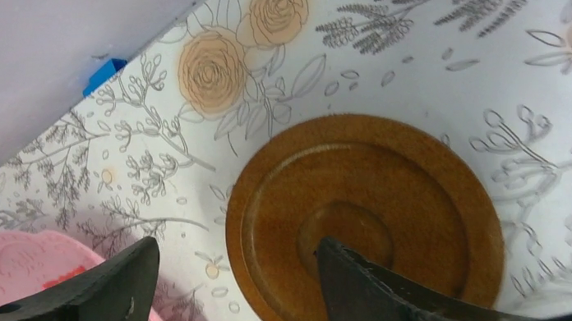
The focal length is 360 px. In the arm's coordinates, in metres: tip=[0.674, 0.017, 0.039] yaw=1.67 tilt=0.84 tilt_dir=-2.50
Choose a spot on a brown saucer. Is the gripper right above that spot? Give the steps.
Brown saucer: pixel (352, 178)
Going straight down, the gripper lands at: (257, 232)
Offset right in the image ≈ 0.042 m
Offset up in the image ≈ 0.027 m
Image right, in the arm's axes = (cos(yaw), sin(yaw)) = (cos(1.67), sin(1.67)) = (-0.099, 0.995)
Image up, in the arm's axes = (-sin(yaw), cos(yaw)) = (-0.995, -0.099)
Move = offset right × image right + offset up × image up = 0.042 × (-0.099, 0.995) + 0.027 × (-0.995, -0.099) = (-0.031, 0.039) m
Target = tip + move = (0.674, 0.017) + (-0.031, 0.039) = (0.643, 0.056) m
Length of the move = √((-0.031)² + 0.039²) = 0.050 m
Lined up (within 0.02 m)? 0.050 ≥ 0.02, so no
